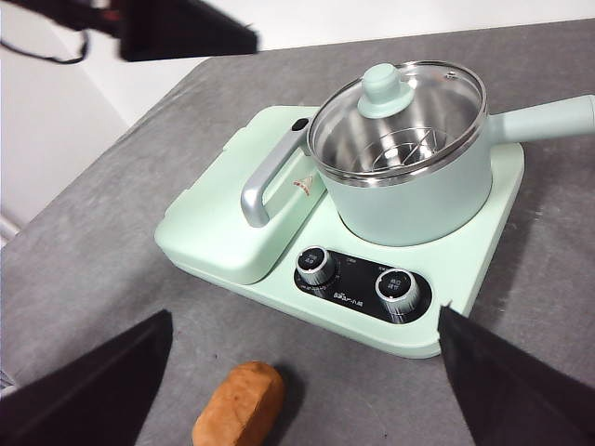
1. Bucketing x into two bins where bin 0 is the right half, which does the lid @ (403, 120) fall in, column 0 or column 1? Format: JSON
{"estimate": "column 0"}
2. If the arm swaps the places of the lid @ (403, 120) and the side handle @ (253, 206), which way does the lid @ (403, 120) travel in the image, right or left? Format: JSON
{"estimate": "left"}
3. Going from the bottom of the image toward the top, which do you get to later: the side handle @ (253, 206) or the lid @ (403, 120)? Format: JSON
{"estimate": "the lid"}
